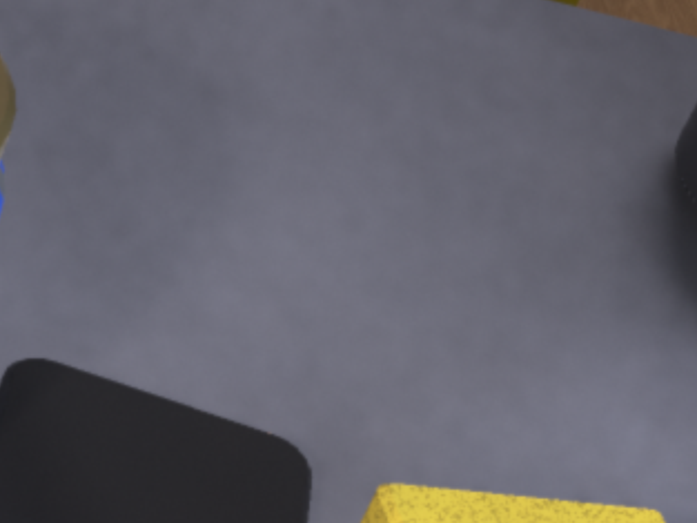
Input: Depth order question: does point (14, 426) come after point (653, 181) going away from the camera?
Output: No.
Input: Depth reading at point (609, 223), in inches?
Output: 31 inches.
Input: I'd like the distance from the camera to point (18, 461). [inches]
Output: Close to 23 inches.
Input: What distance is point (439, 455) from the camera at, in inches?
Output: 26 inches or so.
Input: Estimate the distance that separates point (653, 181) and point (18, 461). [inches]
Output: 10 inches
